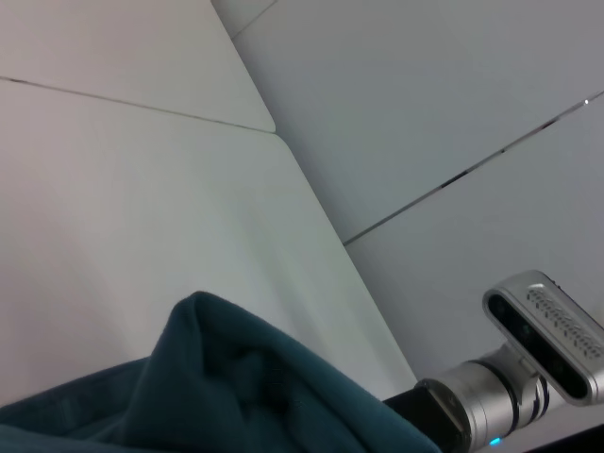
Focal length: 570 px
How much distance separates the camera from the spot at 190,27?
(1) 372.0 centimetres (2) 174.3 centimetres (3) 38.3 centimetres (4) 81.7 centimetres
4
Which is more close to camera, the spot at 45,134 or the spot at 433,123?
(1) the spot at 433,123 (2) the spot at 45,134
2
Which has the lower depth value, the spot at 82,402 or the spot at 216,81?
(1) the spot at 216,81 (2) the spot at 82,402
2
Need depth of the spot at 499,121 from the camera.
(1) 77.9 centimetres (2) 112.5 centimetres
1
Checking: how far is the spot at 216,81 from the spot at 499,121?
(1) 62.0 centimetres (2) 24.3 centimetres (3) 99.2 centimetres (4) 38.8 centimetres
4
